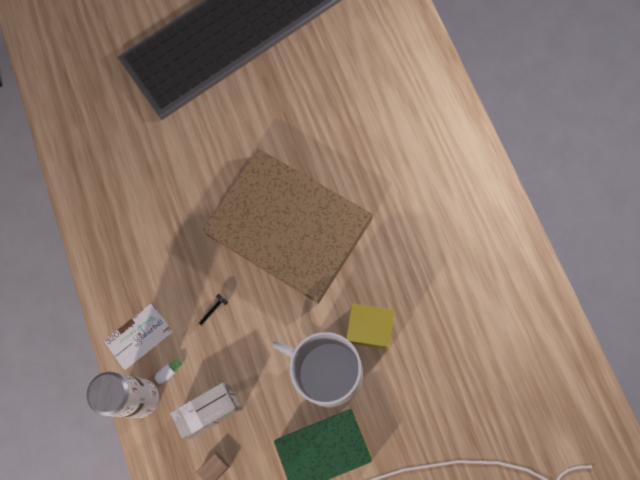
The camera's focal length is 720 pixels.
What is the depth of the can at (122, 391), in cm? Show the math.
Actual size: about 5.2 cm
Edge pixels: (121, 416), (124, 374)
Apparent size = sqrt((124 - 121)^2 + (416 - 374)^2) = 42 px
Distance from the camera = focal length * actual size / apparent size = 720 * 5.2 / 42 = 89.1 cm
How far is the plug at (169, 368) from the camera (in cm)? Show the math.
Actual size: about 4.1 cm
Edge pixels: (157, 381), (178, 360)
Apparent size = sqrt((178 - 157)^2 + (381 - 360)^2) = 30 px
Distance from the camera = focal length * actual size / apparent size = 720 * 4.1 / 30 = 98.4 cm
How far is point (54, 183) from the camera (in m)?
1.107
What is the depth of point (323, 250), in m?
1.016
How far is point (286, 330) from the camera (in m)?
1.020
